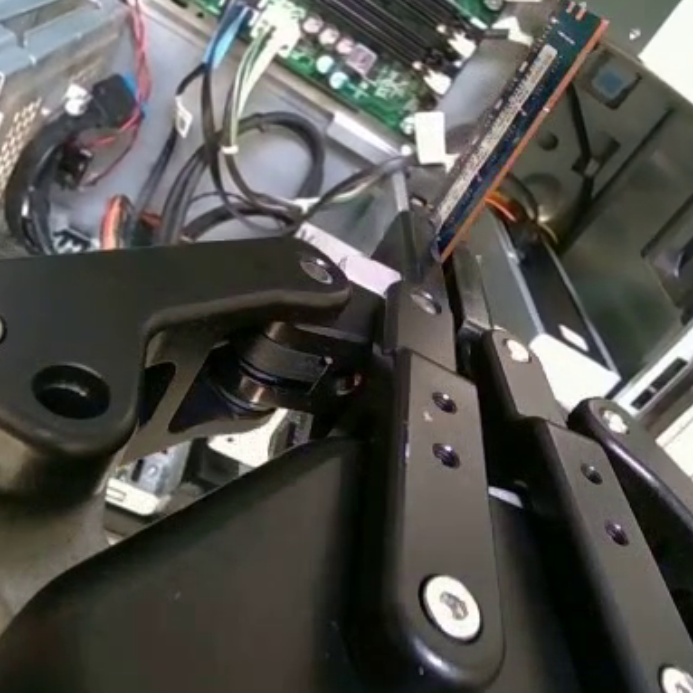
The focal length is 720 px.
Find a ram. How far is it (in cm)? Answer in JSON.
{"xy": [516, 104], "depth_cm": 13.8}
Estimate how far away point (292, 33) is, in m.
0.326
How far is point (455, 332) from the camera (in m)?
0.129
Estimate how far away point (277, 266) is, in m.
0.104
